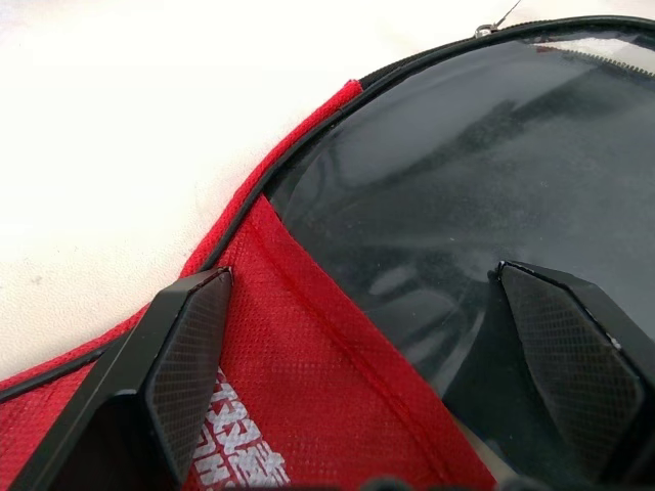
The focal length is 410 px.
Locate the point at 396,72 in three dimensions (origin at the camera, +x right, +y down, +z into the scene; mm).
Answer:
(24, -56, 127)

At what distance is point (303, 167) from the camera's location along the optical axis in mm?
116

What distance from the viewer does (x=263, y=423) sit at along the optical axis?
8.6 cm

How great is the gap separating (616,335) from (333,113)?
0.090 meters

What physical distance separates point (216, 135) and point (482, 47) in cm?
9.7

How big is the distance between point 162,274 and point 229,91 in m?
0.077

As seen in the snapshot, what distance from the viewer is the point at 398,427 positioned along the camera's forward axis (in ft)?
0.275

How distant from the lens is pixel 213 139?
0.463ft

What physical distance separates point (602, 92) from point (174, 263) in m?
0.145

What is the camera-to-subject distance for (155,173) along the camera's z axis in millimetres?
134

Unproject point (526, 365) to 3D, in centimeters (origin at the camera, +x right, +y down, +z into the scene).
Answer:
(4.8, 2.8, 9.2)

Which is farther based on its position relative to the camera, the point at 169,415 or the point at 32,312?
the point at 32,312

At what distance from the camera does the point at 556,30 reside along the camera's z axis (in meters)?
0.141

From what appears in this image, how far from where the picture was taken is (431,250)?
0.105m

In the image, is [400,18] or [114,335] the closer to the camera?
[114,335]

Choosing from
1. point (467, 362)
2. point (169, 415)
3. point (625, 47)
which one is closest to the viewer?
point (169, 415)

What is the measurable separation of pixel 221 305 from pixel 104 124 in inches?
3.76

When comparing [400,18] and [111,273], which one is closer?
[111,273]

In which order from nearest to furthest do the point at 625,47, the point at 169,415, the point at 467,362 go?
the point at 169,415 < the point at 467,362 < the point at 625,47

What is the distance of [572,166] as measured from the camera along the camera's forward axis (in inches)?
4.51

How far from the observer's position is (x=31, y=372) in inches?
3.70

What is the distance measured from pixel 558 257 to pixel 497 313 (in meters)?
0.024

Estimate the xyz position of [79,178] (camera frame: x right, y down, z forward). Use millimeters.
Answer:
(-81, -23, 132)
